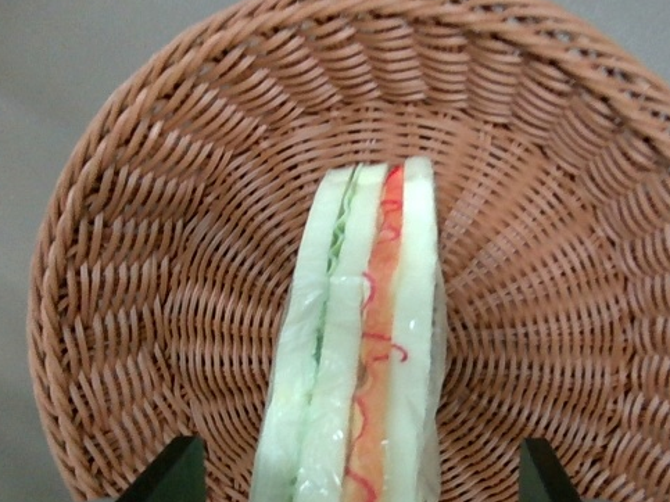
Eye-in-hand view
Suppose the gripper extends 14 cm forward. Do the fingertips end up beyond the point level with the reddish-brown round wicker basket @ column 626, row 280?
Yes.

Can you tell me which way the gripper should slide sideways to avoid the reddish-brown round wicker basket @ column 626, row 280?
Left.

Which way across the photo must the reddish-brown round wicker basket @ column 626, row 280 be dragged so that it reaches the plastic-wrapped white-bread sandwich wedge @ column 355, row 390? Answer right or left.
Left.

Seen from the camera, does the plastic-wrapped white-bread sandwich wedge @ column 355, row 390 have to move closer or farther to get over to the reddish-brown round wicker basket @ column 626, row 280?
Farther.

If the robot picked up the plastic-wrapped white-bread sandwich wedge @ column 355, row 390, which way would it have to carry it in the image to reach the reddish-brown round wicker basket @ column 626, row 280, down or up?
Up.

